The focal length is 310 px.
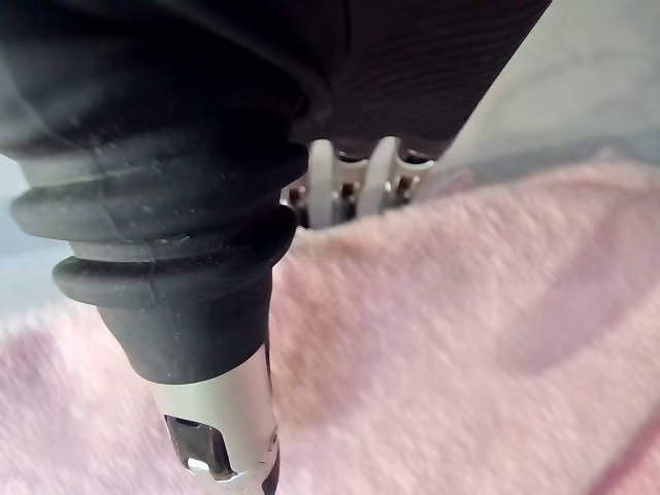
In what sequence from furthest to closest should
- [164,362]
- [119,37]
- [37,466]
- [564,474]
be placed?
1. [564,474]
2. [37,466]
3. [164,362]
4. [119,37]

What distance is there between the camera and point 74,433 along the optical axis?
0.12 m

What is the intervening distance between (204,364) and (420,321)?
114 millimetres

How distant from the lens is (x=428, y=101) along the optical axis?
7.8 cm

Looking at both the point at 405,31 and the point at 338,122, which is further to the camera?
the point at 338,122

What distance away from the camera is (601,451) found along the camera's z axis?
17.0 centimetres

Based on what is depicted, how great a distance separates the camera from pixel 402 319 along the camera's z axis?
151mm

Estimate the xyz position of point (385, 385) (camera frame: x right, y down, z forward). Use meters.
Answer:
(0.030, 0.060, 0.150)

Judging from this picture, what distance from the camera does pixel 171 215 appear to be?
5.1 cm

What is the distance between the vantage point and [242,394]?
0.247 feet

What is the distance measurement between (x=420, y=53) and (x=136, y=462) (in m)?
0.17

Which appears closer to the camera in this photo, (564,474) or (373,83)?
(373,83)

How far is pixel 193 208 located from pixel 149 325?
2.6 centimetres

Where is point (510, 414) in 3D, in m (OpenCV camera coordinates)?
(0.099, 0.081, 0.163)

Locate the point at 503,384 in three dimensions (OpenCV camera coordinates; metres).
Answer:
(0.095, 0.065, 0.163)

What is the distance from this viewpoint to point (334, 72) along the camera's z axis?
0.06m

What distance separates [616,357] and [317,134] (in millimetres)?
213

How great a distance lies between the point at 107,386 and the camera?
12.3 cm

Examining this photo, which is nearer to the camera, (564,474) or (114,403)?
(114,403)

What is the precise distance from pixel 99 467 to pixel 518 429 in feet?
0.64

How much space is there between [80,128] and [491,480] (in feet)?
0.69

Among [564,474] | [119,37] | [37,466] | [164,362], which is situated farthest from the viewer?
[564,474]

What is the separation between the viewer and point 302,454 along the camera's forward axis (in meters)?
0.14
